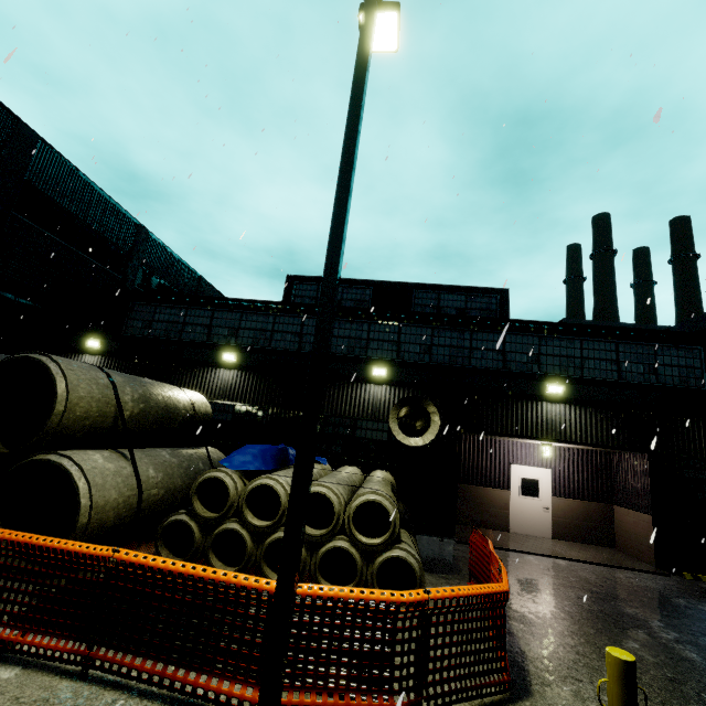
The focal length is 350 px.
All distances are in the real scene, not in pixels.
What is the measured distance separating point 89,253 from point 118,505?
65.5 feet

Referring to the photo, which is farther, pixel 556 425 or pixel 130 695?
pixel 556 425

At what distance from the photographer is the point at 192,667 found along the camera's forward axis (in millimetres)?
3688

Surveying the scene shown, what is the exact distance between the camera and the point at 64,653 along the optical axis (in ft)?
13.6

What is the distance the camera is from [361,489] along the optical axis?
783cm

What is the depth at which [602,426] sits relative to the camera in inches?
472

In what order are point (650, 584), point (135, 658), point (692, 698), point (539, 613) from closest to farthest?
point (135, 658) → point (692, 698) → point (539, 613) → point (650, 584)

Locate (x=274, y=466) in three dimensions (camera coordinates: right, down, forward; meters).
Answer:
(-1.91, 2.74, 8.55)

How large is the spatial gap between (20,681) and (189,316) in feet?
41.8

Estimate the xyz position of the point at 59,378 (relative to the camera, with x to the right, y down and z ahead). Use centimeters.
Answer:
(-551, 49, 662)

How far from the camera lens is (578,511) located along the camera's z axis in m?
13.2

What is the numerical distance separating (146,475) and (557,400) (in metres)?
12.6

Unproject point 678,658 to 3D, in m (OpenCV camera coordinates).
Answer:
(5.36, 5.01, 5.80)

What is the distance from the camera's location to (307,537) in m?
6.90

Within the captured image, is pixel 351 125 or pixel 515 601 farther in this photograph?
pixel 515 601

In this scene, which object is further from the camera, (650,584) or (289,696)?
(650,584)

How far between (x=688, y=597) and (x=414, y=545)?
7841mm

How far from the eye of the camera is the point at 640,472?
11.9 meters

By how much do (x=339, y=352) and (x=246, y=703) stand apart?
422 inches

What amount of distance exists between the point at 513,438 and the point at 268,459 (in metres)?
8.34

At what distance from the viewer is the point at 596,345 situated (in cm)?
1280

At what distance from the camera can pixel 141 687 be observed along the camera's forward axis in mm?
3785

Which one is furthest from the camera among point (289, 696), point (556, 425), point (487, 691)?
point (556, 425)
